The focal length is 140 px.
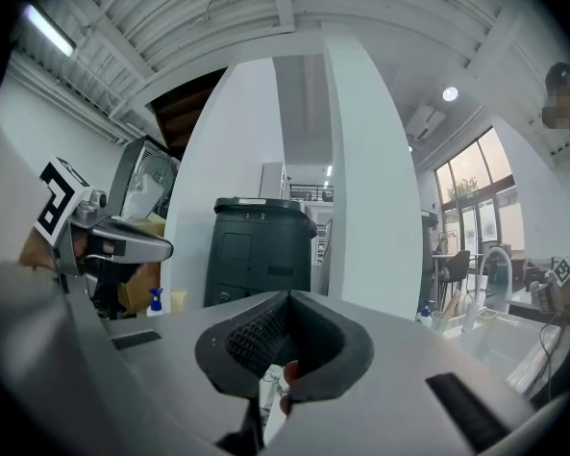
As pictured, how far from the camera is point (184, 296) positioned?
351 millimetres

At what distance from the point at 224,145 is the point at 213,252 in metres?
0.816

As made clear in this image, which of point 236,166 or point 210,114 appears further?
point 236,166

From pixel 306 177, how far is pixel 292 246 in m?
5.930

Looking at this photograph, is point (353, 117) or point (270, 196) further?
point (270, 196)

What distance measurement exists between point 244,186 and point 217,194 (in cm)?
48.1

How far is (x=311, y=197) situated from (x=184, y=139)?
5.206 metres

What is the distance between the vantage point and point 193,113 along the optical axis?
144.4 cm

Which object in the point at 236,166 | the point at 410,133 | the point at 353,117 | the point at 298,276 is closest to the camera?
the point at 353,117

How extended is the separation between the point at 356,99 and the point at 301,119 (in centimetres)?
461.5

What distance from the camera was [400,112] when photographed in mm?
2745

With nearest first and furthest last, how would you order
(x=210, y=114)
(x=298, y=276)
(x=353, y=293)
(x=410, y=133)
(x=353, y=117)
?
1. (x=353, y=293)
2. (x=353, y=117)
3. (x=298, y=276)
4. (x=210, y=114)
5. (x=410, y=133)

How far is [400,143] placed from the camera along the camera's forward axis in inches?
12.48

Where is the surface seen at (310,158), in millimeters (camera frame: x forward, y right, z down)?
(5570, 1070, -2884)

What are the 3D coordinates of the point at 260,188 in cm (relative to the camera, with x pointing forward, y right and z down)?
(189.6, -33.9, -53.7)

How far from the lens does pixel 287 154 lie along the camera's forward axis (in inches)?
216.75

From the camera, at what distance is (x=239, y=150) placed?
4.053 feet

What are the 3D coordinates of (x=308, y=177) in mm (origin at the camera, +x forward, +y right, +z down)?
(6071, 1006, -2208)

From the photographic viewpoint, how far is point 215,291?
0.676 m

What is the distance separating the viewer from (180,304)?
33.5cm

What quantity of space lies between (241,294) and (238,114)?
1.434 meters

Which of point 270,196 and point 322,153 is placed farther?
point 322,153

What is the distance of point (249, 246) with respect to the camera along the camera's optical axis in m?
0.681
